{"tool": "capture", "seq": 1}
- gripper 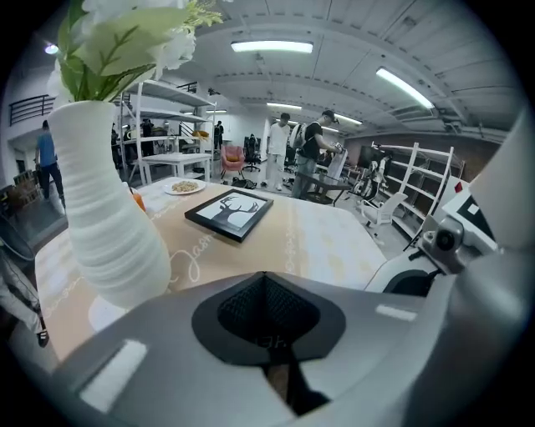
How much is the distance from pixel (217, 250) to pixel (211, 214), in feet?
0.3ft
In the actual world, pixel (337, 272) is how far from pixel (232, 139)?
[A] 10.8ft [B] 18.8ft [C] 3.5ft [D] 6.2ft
[B] 18.8ft
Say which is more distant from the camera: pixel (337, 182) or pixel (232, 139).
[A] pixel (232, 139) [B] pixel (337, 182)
[A] pixel (232, 139)
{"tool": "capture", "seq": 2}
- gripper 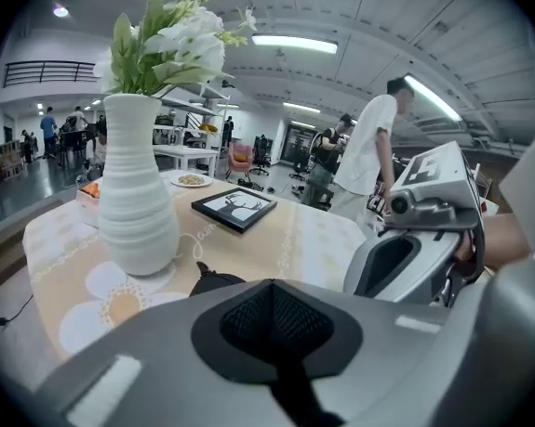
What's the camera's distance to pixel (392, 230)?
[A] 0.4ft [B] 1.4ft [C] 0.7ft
[A] 0.4ft
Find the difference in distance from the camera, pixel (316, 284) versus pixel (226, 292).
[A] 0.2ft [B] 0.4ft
[B] 0.4ft
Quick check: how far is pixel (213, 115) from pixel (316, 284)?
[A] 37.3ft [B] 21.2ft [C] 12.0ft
[C] 12.0ft
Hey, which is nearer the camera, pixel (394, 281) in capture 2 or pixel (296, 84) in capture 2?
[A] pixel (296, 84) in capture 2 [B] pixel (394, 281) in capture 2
[B] pixel (394, 281) in capture 2
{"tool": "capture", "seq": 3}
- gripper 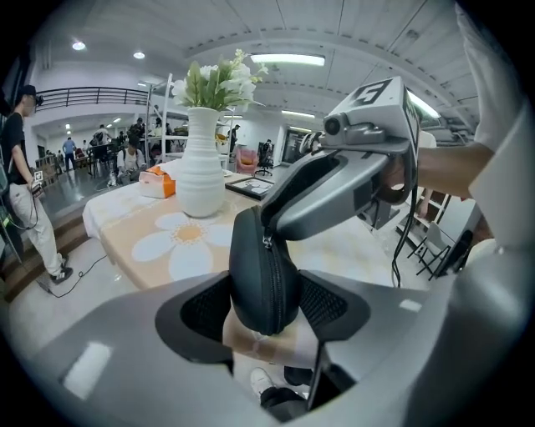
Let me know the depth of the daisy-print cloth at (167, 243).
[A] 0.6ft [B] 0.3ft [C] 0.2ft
[A] 0.6ft
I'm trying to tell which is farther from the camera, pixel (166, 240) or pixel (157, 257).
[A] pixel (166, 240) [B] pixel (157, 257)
[A] pixel (166, 240)
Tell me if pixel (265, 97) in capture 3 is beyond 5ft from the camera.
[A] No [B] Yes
[B] Yes
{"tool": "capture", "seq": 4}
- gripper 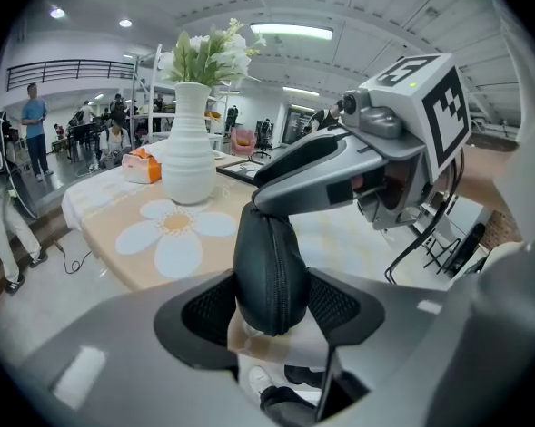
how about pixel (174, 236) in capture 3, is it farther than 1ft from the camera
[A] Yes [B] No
[B] No
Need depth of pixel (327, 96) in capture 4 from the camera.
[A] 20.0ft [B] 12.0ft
[B] 12.0ft
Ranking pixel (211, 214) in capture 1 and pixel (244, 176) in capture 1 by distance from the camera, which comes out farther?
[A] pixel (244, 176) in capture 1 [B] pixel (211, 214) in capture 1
[A] pixel (244, 176) in capture 1
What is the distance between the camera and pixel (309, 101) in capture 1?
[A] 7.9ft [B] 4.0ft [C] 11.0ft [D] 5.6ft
[C] 11.0ft
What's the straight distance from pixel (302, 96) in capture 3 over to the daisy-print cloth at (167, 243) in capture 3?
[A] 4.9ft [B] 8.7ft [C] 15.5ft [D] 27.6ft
[C] 15.5ft
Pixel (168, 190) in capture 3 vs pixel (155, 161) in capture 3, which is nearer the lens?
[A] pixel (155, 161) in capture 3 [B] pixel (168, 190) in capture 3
[B] pixel (168, 190) in capture 3
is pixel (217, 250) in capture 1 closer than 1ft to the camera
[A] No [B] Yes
[B] Yes
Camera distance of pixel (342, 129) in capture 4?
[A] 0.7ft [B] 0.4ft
[B] 0.4ft
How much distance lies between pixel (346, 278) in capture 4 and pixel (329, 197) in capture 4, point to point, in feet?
0.2ft
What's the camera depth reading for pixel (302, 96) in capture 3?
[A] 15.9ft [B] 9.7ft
[B] 9.7ft
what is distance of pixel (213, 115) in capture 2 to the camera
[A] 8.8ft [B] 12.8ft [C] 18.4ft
[A] 8.8ft
